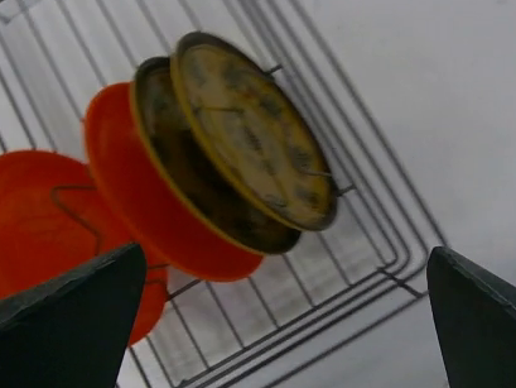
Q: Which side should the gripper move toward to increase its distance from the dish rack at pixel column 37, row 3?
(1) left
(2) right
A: 2
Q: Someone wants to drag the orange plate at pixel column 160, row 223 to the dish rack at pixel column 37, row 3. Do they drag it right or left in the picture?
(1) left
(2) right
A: 1
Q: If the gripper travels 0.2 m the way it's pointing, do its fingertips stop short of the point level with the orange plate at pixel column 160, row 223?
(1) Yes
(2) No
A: 2
